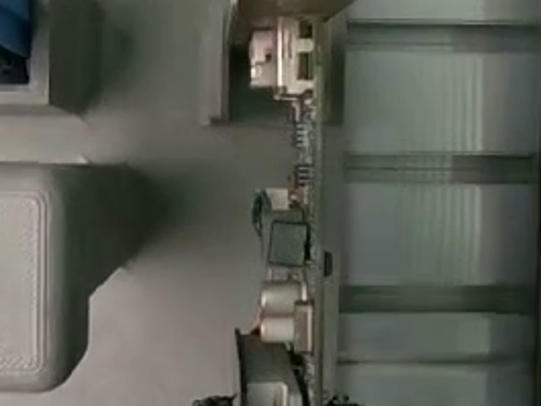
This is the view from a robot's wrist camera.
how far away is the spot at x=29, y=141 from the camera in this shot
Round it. Its depth is about 23 cm.
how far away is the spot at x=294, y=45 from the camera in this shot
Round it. Its depth is about 15 cm.
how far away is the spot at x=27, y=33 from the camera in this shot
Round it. Its depth is about 20 cm.
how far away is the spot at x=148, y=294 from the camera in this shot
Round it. Its depth is about 24 cm.
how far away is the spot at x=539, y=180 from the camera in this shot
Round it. Its depth is about 23 cm.
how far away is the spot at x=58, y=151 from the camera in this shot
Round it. Its depth is about 24 cm.
